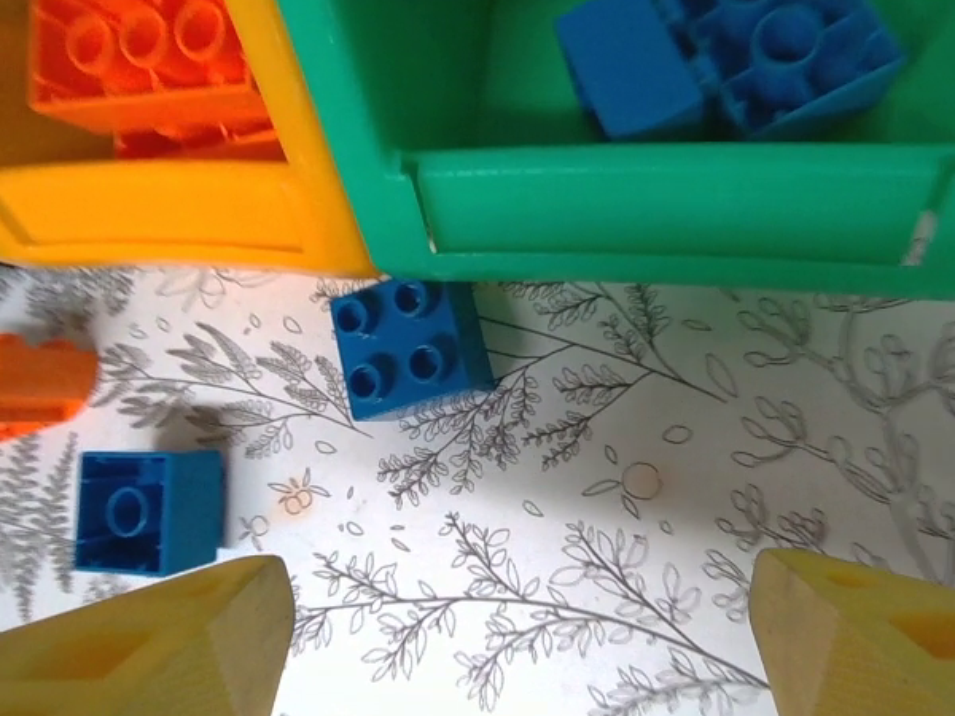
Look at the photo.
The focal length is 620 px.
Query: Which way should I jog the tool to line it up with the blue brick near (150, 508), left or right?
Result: Left.
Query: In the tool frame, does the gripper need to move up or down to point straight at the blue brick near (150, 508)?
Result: Down.
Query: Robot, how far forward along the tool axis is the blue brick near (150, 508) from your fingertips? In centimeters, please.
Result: 6.1 centimeters.
